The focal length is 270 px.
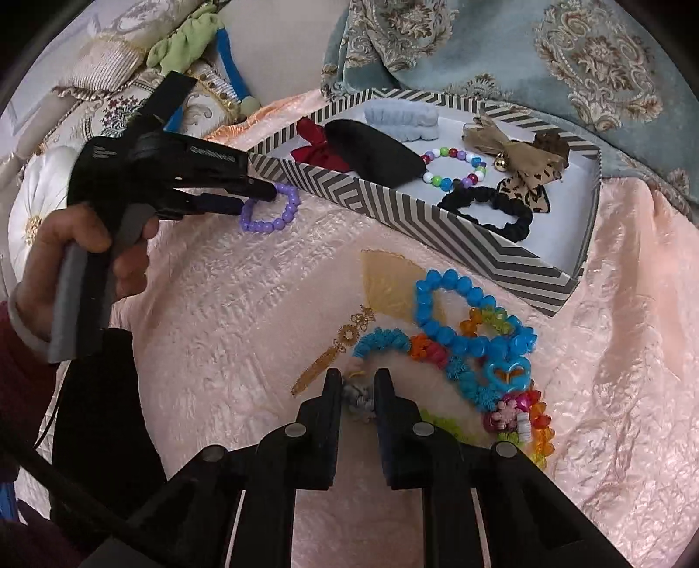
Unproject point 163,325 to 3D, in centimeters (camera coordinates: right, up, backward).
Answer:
(-15.3, -1.2, -18.0)

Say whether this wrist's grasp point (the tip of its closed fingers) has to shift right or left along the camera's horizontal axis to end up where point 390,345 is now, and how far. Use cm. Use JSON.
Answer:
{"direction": "right", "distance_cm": 1.8}

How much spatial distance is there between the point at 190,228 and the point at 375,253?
0.215m

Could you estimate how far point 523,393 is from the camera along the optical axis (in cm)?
9.9

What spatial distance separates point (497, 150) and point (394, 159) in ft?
0.351

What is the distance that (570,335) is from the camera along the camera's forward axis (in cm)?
11.3

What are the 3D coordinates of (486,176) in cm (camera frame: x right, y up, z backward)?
(11.9, 11.9, -19.6)

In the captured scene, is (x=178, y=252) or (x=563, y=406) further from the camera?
(x=178, y=252)

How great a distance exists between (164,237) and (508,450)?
13.16 inches

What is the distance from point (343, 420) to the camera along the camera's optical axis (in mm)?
118

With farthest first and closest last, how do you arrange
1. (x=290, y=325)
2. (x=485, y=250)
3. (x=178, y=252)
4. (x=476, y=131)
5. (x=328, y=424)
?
(x=178, y=252) > (x=476, y=131) > (x=290, y=325) > (x=485, y=250) > (x=328, y=424)

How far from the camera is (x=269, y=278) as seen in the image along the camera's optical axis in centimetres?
18.0

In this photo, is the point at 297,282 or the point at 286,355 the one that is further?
the point at 297,282

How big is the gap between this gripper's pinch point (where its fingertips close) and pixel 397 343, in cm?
3.0

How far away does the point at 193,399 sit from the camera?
0.140m

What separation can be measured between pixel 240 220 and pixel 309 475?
22.9 centimetres

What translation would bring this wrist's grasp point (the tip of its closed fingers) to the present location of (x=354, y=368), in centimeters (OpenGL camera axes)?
(0.0, 0.7, -0.3)

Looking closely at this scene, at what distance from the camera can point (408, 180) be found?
20.8 cm

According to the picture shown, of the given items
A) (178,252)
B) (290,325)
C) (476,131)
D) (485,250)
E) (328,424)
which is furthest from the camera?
(178,252)

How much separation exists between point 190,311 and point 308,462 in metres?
0.162

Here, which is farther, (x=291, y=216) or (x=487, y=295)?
(x=291, y=216)

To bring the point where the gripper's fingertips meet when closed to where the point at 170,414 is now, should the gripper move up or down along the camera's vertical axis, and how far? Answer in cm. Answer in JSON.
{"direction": "down", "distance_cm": 3.3}

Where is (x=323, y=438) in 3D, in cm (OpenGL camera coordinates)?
(-0.9, -4.0, -7.8)

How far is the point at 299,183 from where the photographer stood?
0.745ft

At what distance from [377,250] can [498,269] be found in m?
0.079

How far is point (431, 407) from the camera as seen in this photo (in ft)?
0.371

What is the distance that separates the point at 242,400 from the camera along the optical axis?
13.3cm
